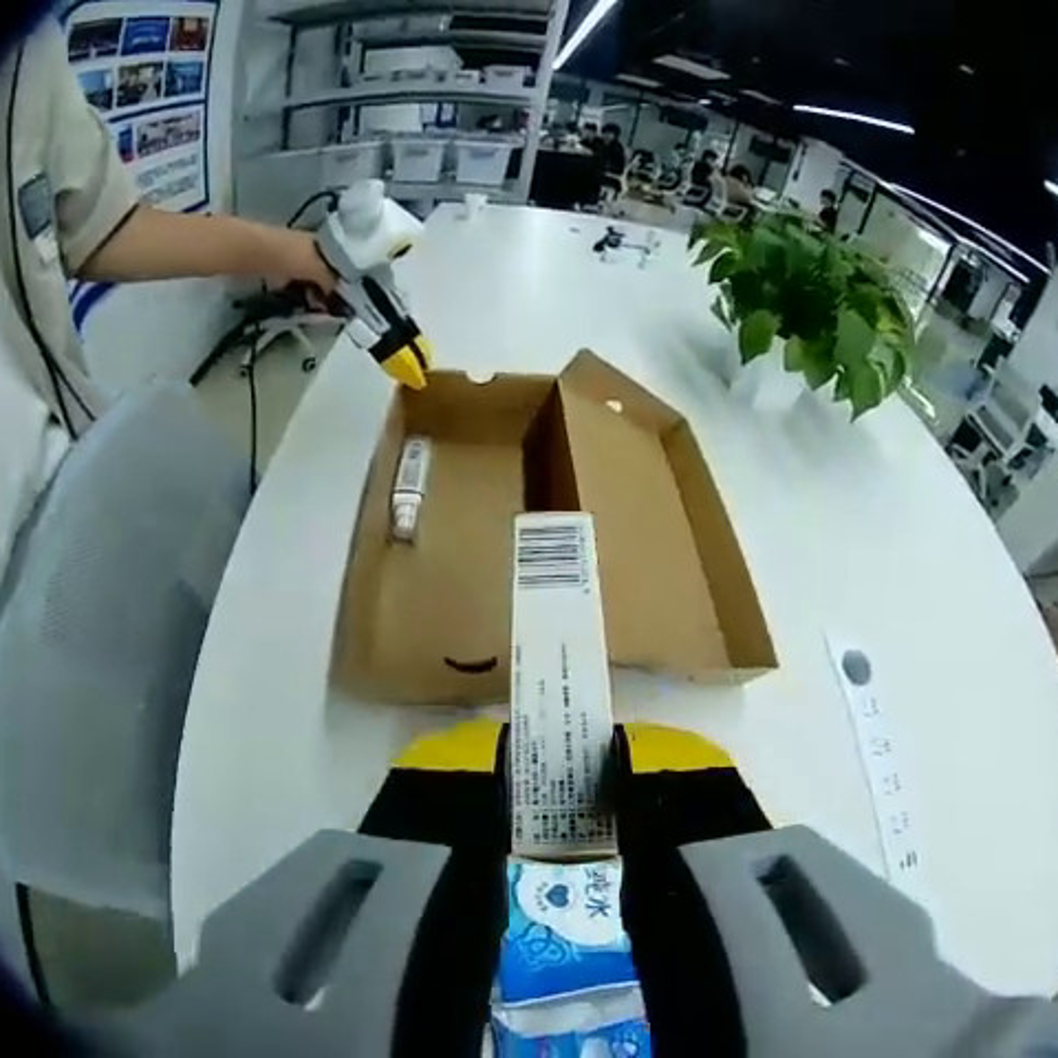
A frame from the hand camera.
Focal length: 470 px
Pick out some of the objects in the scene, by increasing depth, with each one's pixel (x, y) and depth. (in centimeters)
1. white paper strip: [876, 737]; 33.0 cm
2. open cardboard box: [428, 620]; 34.7 cm
3. white tube: [408, 488]; 39.4 cm
4. green potted plant: [829, 311]; 48.6 cm
5. white storage bin: [347, 164]; 158.2 cm
6. white storage bin: [415, 159]; 168.3 cm
7. white storage bin: [479, 162]; 173.0 cm
8. metal shelf: [404, 190]; 181.3 cm

